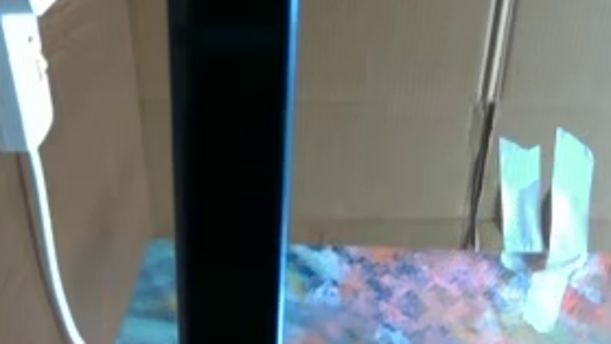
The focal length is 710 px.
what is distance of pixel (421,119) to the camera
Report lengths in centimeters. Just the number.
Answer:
91.3
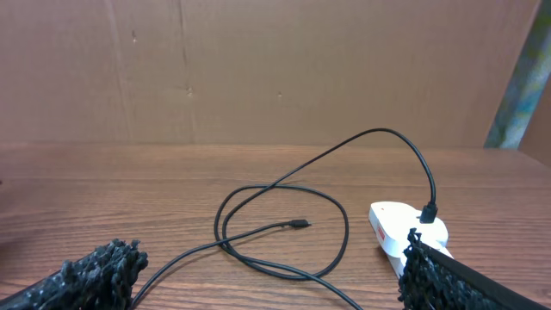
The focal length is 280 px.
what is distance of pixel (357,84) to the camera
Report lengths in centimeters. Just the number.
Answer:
57.9
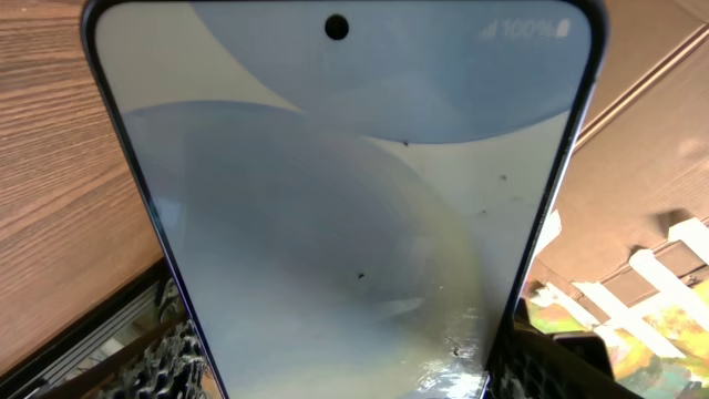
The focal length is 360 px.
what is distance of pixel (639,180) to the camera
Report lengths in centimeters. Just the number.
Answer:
75.7
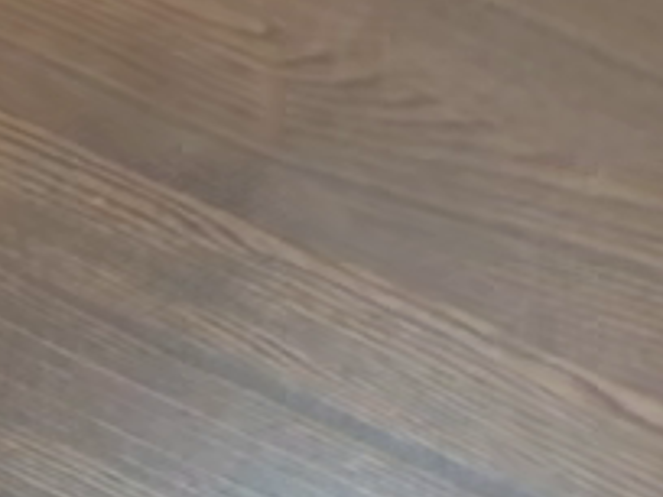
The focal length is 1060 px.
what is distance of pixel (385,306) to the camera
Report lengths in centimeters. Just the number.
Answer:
52.1
